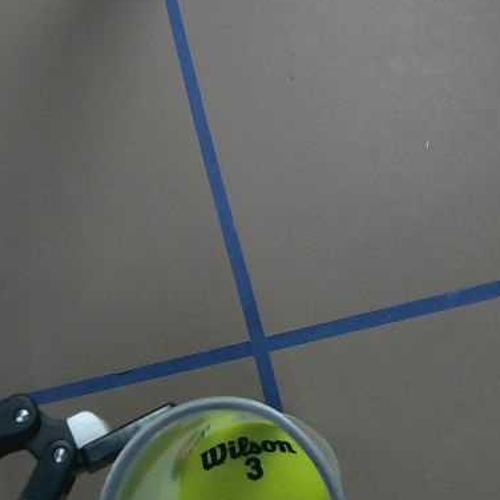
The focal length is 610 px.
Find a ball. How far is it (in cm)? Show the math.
Location: (220, 468)
Endpoints: (178, 487), (326, 487)
Apparent size = 326 - 178 = 148 px
Real size ≈ 4.8 cm
Depth = focal length * real size / apparent size = 610 * 4.8 / 148 = 19.8 cm
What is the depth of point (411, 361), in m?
0.381
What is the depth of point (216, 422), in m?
0.206
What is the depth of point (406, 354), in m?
0.382
